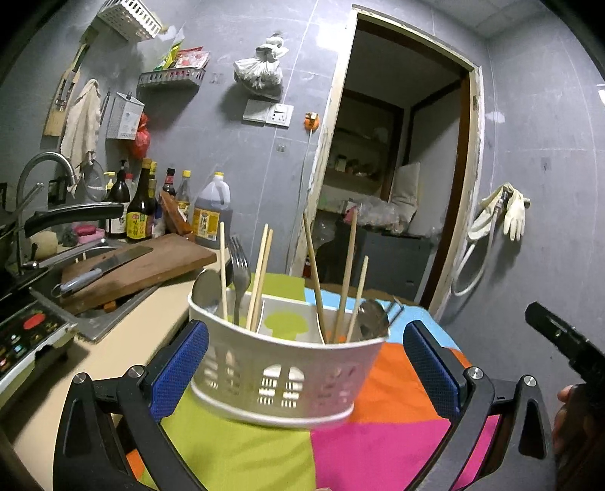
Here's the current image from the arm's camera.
| dist the white utensil caddy located at (287, 363) to the spot at (257, 126) | 79.2cm |
| farther target (the white utensil caddy located at (287, 363), the striped cloth located at (397, 427)) | The striped cloth |
| camera-to-spot at (309, 450) distance | 16.3cm |
| the spot at (229, 346) depth value | 16.6cm |
